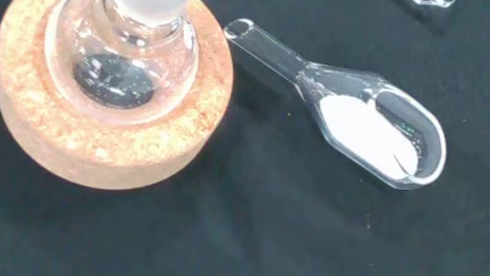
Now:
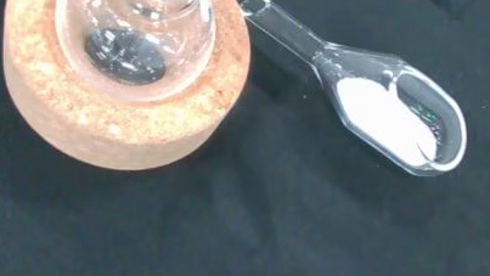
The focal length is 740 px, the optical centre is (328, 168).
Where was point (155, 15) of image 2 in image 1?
[141, 42]
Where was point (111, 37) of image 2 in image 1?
[98, 64]
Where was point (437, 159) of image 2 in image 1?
[417, 173]
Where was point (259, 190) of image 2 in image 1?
[244, 206]
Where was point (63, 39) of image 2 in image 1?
[53, 67]
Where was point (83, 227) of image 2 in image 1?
[74, 246]
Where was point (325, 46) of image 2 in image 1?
[307, 66]
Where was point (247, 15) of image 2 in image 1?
[231, 37]
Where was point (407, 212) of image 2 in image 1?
[389, 224]
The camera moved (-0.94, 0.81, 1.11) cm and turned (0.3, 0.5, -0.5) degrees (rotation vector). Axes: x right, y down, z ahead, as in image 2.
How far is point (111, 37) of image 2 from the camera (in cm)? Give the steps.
In image 1: (98, 64)
Lens distortion: small
Corrected for the turn = (98, 64) rotated by (-0.3, -0.5, 0.5) degrees = (92, 66)
Parallax in y = 66 − 37 = 29 px
Pixels from centre = 66 − 168 = -102 px
Depth = (focal length × move down − pixels from centre × move ahead) ÷ parallax = (740 × 0.81 − (-102) × 1.11) ÷ 29 = (599.4 − (-113.22)) ÷ 29 = 712.62 ÷ 29 = 24.6 cm
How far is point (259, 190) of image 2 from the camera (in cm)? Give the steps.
In image 1: (244, 206)
Lens distortion: small
Corrected for the turn = (244, 206) rotated by (-0.3, -0.5, 0.5) degrees = (237, 209)
Parallax in x = 237 − 259 = -22 px
Pixels from centre = 237 − 328 = -91 px
Depth = (focal length × move right − pixels from centre × move ahead) ÷ parallax = (740 × (-0.94) − (-91) × 1.11) ÷ (-22) = (-695.6 − (-101.01)) ÷ (-22) = -594.59 ÷ (-22) = 27.0 cm
